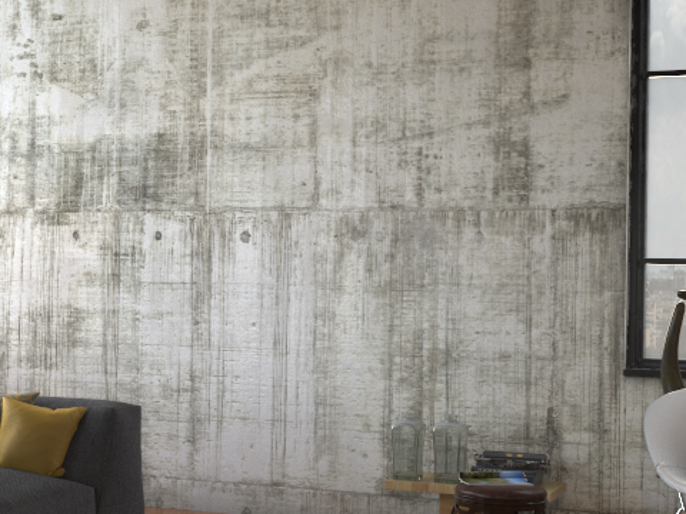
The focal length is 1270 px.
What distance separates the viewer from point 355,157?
297 inches

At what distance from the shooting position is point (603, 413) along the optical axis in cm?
699

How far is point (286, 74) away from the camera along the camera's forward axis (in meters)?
7.71

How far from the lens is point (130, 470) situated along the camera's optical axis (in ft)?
17.5

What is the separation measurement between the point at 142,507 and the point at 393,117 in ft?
9.91

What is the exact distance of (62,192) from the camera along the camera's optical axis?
8.20 meters

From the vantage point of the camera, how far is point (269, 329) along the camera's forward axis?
25.2ft

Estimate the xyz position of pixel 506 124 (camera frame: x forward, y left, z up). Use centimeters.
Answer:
(725, -93, 75)

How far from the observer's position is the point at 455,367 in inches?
286

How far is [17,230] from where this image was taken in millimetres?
8294

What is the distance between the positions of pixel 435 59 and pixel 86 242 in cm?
253

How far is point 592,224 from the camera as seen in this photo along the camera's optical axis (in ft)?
23.2

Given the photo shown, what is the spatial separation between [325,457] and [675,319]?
2.30m

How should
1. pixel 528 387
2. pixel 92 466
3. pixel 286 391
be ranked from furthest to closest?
pixel 286 391
pixel 528 387
pixel 92 466

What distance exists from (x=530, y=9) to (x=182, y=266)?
2.61 meters

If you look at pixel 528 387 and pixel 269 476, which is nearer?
pixel 528 387

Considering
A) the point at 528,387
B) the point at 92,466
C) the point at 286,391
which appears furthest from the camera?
the point at 286,391

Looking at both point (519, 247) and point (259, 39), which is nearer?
point (519, 247)

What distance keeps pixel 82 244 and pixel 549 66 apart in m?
3.16

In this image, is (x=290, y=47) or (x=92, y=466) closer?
(x=92, y=466)

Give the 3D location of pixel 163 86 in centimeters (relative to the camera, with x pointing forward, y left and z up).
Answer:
(799, 114, 108)

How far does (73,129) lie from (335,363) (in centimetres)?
235

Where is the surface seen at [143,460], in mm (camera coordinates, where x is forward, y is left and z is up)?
(7902, 1253, -1280)
